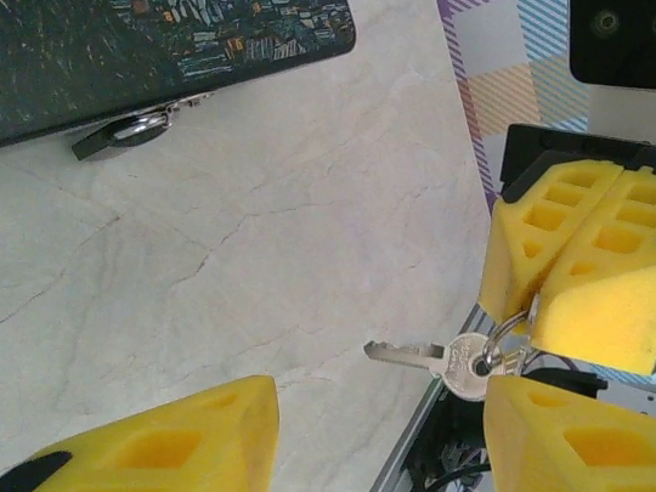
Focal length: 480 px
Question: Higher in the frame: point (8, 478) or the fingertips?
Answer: the fingertips

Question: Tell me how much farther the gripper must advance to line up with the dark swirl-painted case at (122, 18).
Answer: approximately 100 millimeters

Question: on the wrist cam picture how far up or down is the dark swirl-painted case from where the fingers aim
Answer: up: 64 millimeters

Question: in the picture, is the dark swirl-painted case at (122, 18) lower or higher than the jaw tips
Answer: higher

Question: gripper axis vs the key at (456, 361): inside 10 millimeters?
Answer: no

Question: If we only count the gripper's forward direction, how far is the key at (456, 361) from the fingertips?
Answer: approximately 26 millimeters

